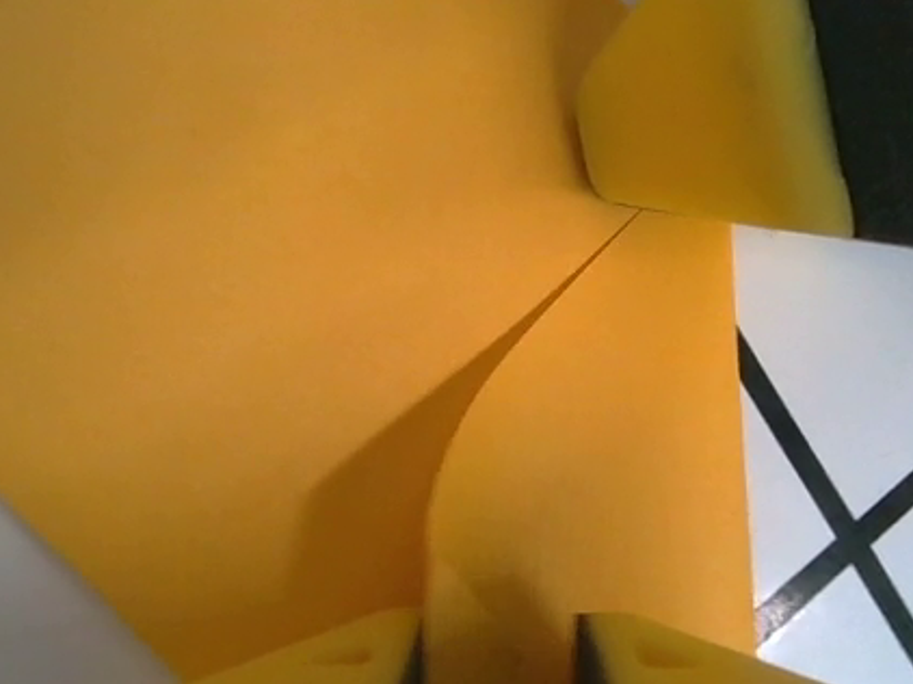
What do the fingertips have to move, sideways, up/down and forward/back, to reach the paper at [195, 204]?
3.5 centimeters left / 4.3 centimeters up / 2.3 centimeters forward
